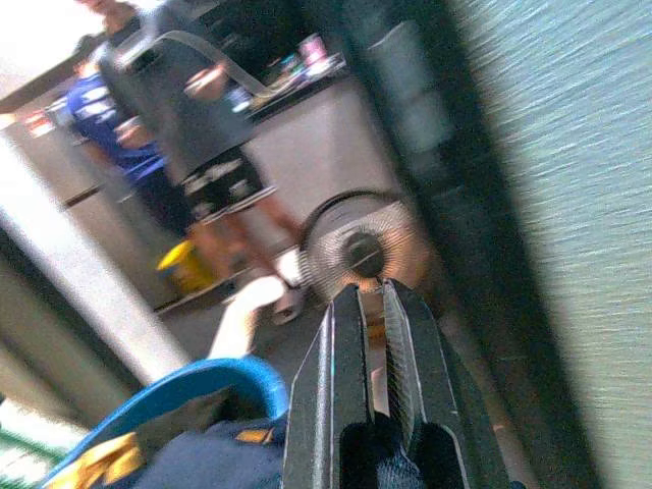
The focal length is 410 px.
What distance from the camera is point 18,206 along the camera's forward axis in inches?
39.59

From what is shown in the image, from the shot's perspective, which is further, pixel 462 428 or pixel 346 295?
pixel 346 295

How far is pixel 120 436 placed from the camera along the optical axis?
42.9 cm

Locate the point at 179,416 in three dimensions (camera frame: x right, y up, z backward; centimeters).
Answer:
(-15.0, -18.1, -41.6)

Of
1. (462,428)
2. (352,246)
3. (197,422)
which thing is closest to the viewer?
(462,428)

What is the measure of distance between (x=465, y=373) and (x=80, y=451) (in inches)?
18.82

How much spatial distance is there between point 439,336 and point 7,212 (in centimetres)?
119.2

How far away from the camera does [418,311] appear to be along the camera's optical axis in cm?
8.9

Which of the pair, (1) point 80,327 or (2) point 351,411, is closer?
(2) point 351,411

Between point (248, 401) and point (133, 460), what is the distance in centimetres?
12.7

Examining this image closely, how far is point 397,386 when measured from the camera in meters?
0.075

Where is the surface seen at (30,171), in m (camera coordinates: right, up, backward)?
(-0.780, 0.173, -1.072)

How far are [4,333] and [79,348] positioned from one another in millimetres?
184

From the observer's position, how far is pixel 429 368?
7.5 cm

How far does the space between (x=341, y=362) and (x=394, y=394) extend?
0.012 meters

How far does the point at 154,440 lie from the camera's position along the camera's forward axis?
1.316 ft

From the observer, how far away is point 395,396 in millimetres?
77

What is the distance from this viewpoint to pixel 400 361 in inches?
3.11

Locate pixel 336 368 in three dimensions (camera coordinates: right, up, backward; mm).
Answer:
(2, -24, -75)

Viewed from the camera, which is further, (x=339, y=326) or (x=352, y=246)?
(x=352, y=246)

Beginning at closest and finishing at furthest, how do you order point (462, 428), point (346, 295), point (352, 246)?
point (462, 428) → point (346, 295) → point (352, 246)

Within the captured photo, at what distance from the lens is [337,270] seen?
3.036ft
